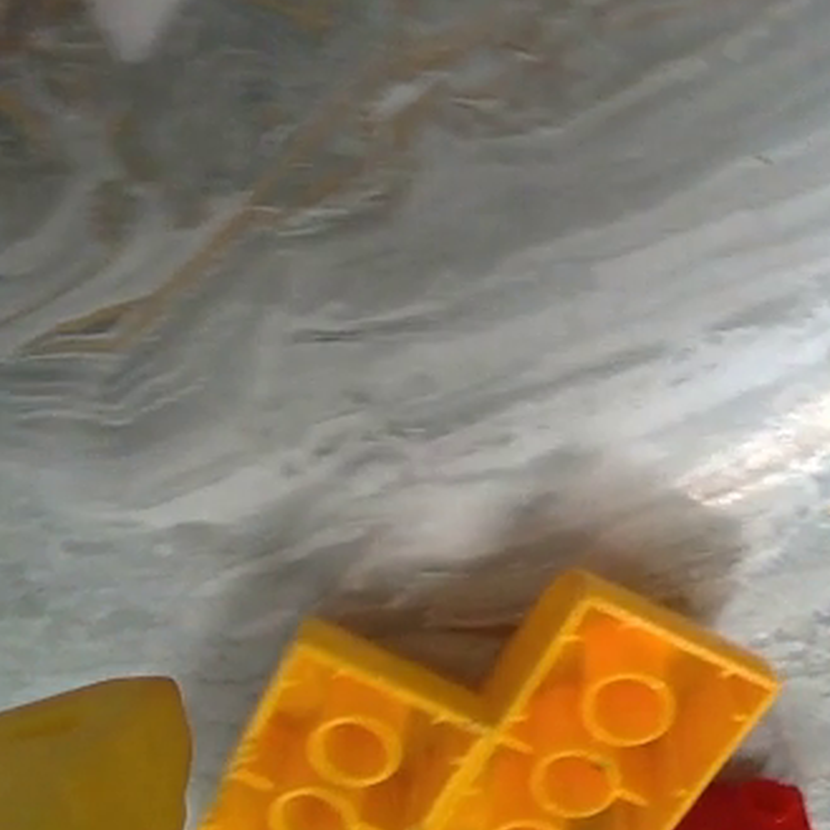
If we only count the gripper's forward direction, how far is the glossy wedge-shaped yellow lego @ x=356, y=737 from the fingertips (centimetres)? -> 4.1
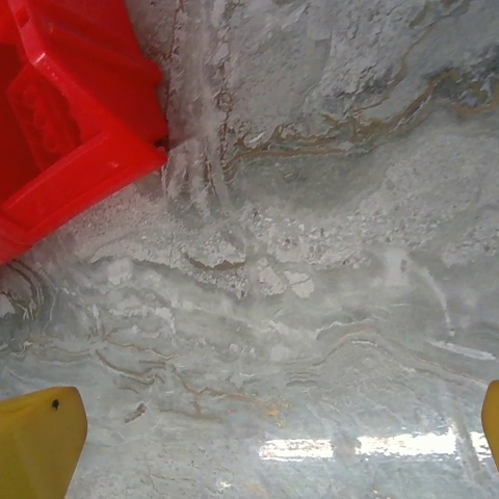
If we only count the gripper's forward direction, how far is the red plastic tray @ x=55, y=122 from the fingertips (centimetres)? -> 17.5
